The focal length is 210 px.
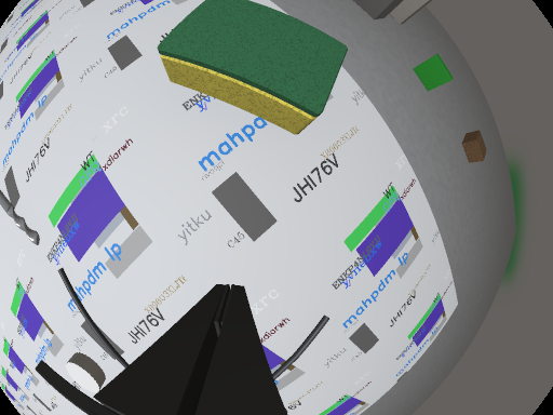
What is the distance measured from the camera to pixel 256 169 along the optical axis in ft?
0.385

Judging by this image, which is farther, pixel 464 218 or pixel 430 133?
pixel 464 218

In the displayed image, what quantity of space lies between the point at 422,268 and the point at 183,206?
209 mm

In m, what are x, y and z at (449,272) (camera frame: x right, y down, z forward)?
(0.205, 0.077, 0.173)

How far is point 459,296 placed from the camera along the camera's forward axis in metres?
1.556

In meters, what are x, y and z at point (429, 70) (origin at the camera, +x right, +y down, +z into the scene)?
(1.343, -1.201, 1.157)

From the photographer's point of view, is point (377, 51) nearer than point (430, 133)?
Yes

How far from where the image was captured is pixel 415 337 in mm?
163

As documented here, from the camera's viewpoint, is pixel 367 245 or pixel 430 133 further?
pixel 430 133

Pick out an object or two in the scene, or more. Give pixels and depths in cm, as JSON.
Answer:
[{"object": "sponge", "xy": [255, 61], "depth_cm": 8.0}]

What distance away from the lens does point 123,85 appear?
0.093 meters

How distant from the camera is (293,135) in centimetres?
12.2

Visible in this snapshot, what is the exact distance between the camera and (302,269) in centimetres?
12.6

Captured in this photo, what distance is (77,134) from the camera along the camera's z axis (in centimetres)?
8.6

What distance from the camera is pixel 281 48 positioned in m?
0.083

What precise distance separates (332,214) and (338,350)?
0.378 feet

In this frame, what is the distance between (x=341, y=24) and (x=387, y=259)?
1818mm

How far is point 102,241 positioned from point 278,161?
0.403 ft
